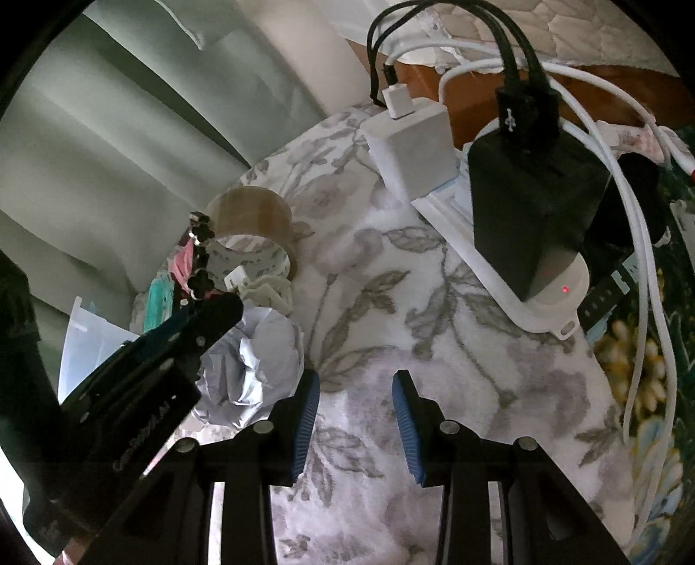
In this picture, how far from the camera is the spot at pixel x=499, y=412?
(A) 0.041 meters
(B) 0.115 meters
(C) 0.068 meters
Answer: B
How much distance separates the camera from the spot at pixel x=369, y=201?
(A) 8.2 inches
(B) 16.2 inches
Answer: A
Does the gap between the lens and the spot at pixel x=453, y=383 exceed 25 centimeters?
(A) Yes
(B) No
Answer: B
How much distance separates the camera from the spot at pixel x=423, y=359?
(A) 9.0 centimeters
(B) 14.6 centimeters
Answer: B
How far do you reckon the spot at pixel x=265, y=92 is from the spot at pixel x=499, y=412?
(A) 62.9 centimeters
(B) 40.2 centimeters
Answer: B
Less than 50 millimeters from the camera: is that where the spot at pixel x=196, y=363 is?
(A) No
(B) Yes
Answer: A
